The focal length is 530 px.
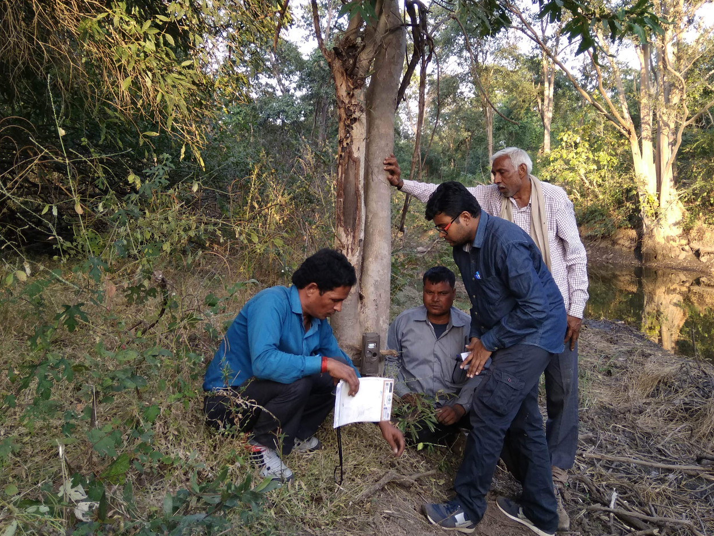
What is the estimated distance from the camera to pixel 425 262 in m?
7.13

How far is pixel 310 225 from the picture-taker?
4.71 meters

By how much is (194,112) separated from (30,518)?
383 cm

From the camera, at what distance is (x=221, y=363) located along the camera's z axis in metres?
2.61

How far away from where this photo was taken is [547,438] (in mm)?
3267

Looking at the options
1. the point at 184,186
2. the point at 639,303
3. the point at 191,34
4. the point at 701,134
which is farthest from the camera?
the point at 701,134

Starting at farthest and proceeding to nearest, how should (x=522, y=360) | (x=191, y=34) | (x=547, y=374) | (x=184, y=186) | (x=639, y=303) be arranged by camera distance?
(x=639, y=303) > (x=184, y=186) > (x=191, y=34) > (x=547, y=374) > (x=522, y=360)

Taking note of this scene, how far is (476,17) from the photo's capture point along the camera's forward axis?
348 centimetres

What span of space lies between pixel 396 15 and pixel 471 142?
88.7 ft

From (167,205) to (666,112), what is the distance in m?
14.5

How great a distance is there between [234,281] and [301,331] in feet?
6.62

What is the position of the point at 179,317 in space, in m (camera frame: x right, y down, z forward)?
(-0.95, 0.26, 2.79)

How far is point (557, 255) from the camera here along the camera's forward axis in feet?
10.5

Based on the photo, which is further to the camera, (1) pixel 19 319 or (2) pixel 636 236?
(2) pixel 636 236

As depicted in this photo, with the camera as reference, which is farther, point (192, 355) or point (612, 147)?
point (612, 147)

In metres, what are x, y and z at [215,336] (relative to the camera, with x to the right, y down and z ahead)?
(-0.72, 0.35, 2.67)

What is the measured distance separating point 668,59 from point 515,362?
14314mm

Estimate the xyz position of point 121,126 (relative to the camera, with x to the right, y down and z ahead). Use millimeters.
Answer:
(-2405, -1441, 5334)

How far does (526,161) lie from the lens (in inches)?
124

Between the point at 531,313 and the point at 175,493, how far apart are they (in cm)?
176

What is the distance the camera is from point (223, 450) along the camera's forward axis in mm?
2480

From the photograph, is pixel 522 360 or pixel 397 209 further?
pixel 397 209

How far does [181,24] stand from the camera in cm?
478
